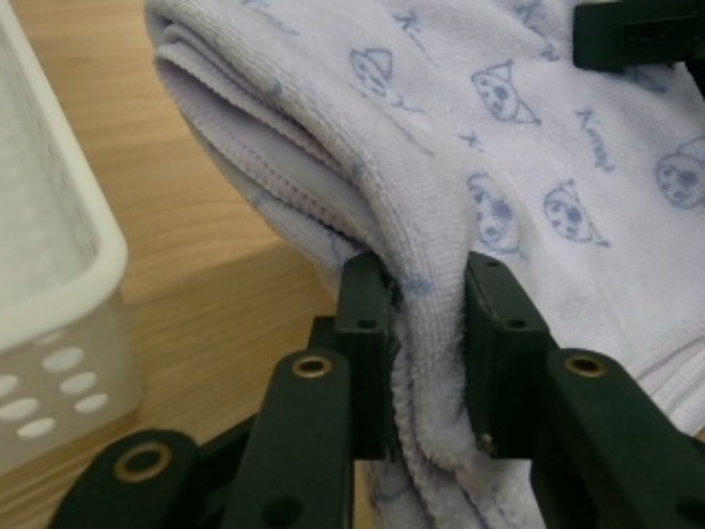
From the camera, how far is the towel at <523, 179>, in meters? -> 0.154 meters
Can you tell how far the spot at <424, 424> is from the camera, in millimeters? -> 88 millimeters
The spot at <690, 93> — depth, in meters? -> 0.181 meters
